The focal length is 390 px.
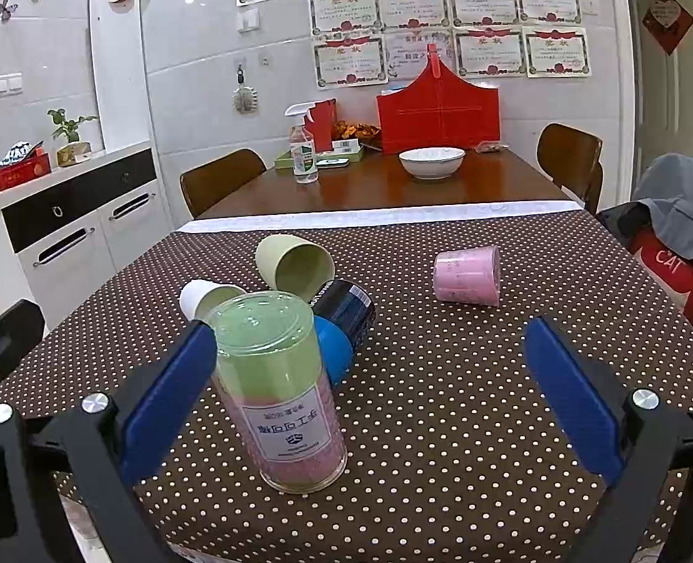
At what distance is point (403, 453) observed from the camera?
26.7cm

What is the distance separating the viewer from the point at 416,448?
0.887 ft

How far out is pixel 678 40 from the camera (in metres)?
1.218

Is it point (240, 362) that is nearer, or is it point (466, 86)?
point (240, 362)

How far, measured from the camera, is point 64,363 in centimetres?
38.4

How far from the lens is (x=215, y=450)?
0.933ft

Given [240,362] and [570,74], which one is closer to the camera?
[240,362]

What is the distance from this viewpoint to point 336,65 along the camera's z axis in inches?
51.45

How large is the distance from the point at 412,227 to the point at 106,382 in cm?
51.9

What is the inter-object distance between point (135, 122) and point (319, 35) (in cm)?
97.7

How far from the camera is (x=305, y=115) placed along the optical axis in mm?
971

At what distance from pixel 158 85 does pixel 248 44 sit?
498mm

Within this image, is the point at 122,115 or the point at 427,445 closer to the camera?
the point at 427,445

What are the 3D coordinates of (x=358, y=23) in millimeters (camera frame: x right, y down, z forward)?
(33, -956, 1209)

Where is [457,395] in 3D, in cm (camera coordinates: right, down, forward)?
(9.2, 10.0, 31.1)

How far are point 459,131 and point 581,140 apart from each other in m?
0.422

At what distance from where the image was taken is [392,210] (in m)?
0.722

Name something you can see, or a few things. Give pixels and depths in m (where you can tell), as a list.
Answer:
- clear cup [278,389]
- pink cup [467,274]: 0.392 m
- dark blue can [345,320]: 0.343 m
